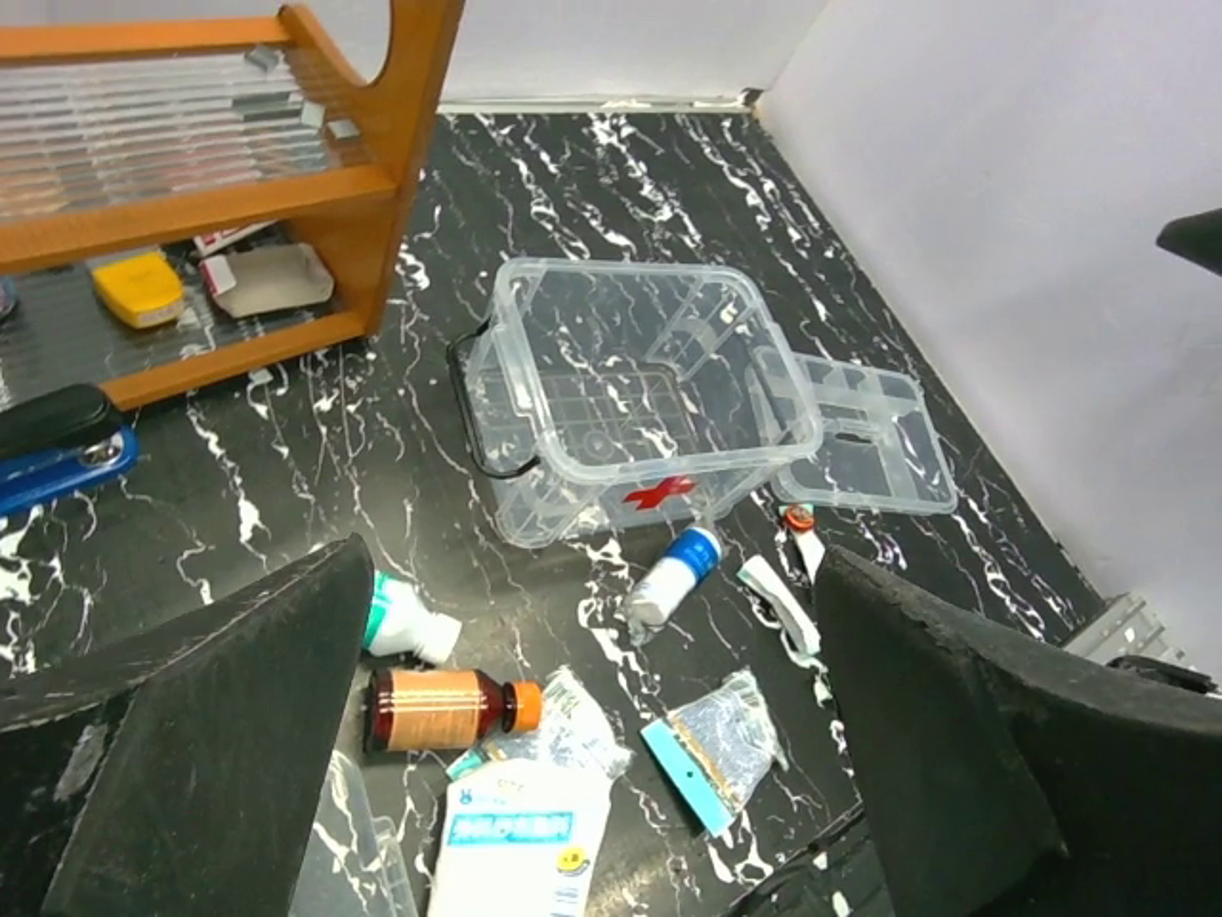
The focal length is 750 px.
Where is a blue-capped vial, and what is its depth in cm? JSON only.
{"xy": [694, 553], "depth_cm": 54.7}
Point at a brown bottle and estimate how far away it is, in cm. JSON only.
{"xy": [413, 707], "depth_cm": 40.8}
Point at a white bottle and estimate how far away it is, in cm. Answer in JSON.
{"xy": [401, 625], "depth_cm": 43.0}
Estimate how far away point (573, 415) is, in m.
0.605
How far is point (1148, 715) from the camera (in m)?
0.065
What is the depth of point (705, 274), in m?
0.564
